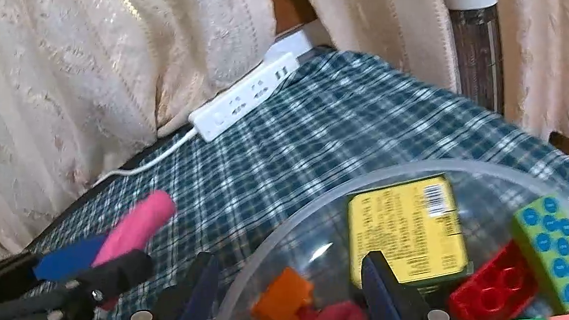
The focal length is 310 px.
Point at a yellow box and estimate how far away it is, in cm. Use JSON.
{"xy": [404, 226], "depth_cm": 15.6}
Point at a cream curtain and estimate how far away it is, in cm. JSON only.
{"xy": [91, 2], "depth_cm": 31.8}
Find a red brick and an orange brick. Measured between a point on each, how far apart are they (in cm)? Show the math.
Red brick: at (493, 290), depth ~ 11.9 cm
Orange brick: at (285, 294), depth ~ 16.6 cm
Difference across the image ~ 10.3 cm
Depth difference = 16.6 - 11.9 = 4.7 cm
Distance = sqrt(difference across the image**2 + depth difference**2) = sqrt(10.3**2 + 4.7**2) = 11.3 cm
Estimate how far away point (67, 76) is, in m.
0.332
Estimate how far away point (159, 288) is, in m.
0.249
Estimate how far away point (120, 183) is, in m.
0.477
